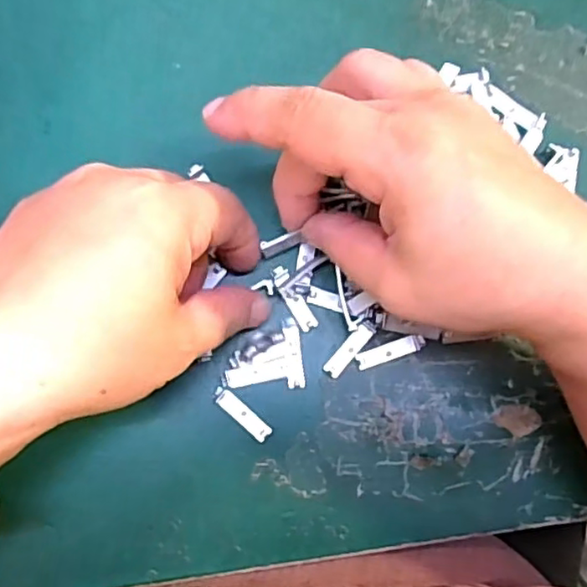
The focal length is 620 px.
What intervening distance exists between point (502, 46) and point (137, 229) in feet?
0.632

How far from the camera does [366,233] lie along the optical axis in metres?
0.233

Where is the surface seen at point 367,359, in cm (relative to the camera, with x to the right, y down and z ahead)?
(3.1, 3.0, 26.5)

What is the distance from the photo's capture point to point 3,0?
27.8cm

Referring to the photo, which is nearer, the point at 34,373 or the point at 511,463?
the point at 34,373

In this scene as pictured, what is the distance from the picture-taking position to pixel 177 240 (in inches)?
7.73

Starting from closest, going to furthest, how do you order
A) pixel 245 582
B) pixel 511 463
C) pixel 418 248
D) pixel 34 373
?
1. pixel 34 373
2. pixel 418 248
3. pixel 245 582
4. pixel 511 463

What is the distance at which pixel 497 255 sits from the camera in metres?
0.195

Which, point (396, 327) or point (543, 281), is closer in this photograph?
point (543, 281)

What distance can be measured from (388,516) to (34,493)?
149mm

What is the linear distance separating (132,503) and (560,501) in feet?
0.616

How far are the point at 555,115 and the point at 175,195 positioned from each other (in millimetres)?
183

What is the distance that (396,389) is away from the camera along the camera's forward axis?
0.266m

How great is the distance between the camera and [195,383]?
257 millimetres

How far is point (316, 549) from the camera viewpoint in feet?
0.827

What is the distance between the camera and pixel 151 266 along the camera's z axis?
190 mm

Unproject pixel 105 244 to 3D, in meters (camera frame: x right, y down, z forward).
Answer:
(-0.055, -0.013, 0.187)

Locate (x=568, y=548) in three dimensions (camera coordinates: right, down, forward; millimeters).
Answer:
(184, 170, 391)

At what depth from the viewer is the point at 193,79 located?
0.280 m

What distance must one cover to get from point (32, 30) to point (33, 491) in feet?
0.615

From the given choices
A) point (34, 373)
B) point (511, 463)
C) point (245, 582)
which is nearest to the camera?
point (34, 373)

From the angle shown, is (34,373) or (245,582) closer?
(34,373)
